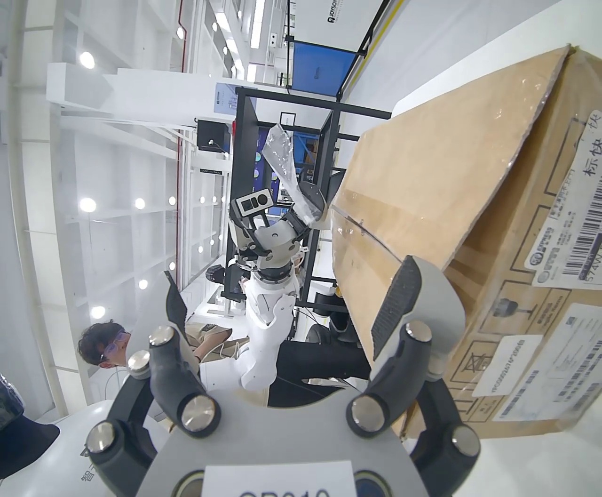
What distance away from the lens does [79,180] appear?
3.378 meters

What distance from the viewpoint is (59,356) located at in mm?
2847

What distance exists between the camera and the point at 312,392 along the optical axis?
2.619 feet

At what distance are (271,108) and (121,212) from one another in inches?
131.39

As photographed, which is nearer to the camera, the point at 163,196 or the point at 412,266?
the point at 412,266

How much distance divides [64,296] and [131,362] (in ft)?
13.999

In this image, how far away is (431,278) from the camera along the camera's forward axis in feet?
0.269

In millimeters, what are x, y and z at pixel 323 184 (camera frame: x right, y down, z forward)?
(109, -223, 840)

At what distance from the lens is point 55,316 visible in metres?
2.919

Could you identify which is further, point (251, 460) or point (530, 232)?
point (530, 232)

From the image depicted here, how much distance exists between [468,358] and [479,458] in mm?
255

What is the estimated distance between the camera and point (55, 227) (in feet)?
9.404

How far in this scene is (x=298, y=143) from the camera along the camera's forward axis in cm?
305.8

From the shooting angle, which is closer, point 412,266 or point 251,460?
point 251,460

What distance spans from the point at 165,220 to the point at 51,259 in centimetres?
266.5

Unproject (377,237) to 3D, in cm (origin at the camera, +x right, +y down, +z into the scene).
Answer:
(7.2, -0.6, 19.4)

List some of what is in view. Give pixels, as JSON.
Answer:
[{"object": "crinkled strip", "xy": [282, 155]}, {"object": "box", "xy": [423, 188]}]

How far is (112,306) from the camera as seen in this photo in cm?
409.8
